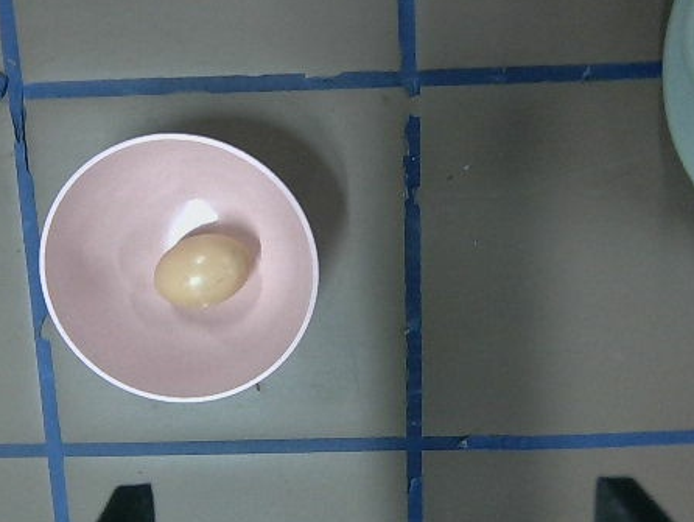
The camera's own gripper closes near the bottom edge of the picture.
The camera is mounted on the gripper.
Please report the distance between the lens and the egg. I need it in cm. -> 41.7 centimeters
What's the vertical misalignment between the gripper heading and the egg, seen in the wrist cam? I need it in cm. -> Up: 1.4 centimeters
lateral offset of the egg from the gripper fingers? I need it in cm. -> Left: 7.6 centimeters
